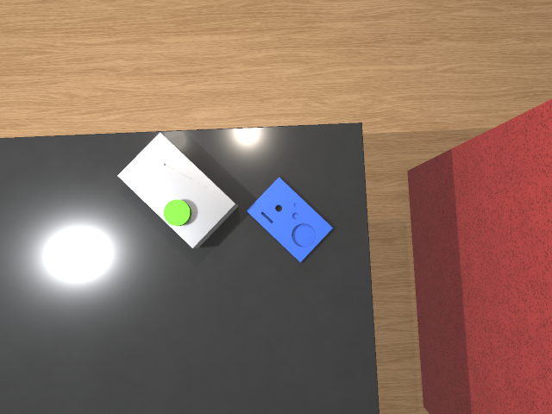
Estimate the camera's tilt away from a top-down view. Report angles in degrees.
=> 4 deg
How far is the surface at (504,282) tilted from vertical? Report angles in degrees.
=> 0 deg
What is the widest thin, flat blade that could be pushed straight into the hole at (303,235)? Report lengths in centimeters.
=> 4.8 centimetres
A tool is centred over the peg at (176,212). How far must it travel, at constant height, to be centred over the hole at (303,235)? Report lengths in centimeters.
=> 24.5 centimetres
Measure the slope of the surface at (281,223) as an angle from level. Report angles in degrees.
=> 0 deg
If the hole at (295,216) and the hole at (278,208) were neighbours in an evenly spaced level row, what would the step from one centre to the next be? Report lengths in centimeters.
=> 3.8 centimetres
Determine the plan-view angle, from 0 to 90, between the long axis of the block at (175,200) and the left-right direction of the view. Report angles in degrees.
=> 43 deg
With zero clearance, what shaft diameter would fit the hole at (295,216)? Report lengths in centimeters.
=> 1.4 centimetres
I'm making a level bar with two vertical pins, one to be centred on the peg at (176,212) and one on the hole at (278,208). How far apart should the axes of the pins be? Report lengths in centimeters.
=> 19.1 centimetres
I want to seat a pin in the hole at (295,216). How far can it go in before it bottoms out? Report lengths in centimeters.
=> 0.6 centimetres
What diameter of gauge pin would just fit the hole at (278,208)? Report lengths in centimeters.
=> 1.4 centimetres
